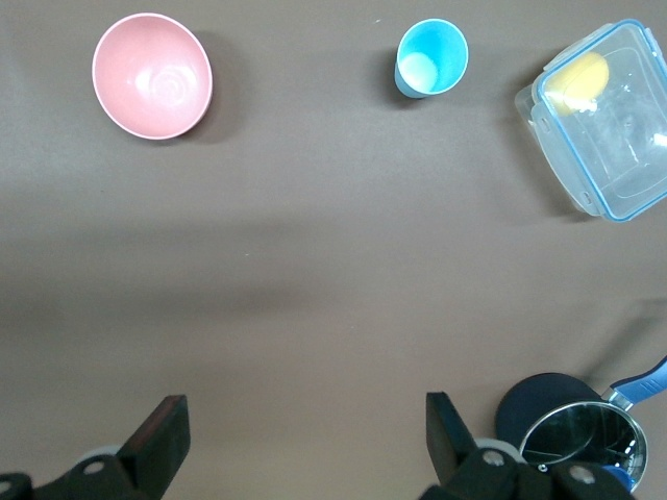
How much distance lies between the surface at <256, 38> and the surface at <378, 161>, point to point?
~21.6 cm

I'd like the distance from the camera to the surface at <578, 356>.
~58.8 cm

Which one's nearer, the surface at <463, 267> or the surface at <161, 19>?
the surface at <161, 19>

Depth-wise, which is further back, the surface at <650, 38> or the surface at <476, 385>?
the surface at <476, 385>

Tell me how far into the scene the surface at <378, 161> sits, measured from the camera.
~52.9 cm

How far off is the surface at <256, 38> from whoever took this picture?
~49.7 cm

